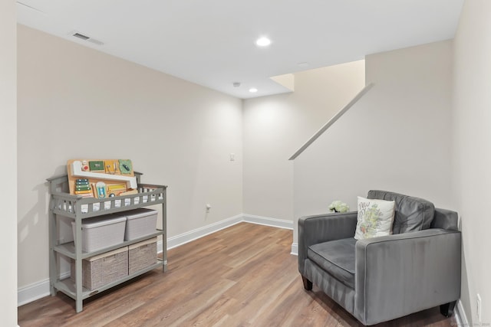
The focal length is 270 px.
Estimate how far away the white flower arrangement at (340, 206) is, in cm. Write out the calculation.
Edge pixels: (328, 207), (349, 207)
Physical span ≈ 22.0 cm
Span in the image = 349 − 328 = 21 px
Distance from the camera = focal length × physical span ÷ span in the image = 270 × 22.0 ÷ 21 = 282.9 cm
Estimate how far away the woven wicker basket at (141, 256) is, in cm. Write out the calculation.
Edge pixels: (156, 237), (129, 275)
Physical span ≈ 44.6 cm
Span in the image = √((156 − 129)² + (275 − 237)²) = 47 px
Distance from the camera = focal length × physical span ÷ span in the image = 270 × 44.6 ÷ 47 = 256.2 cm
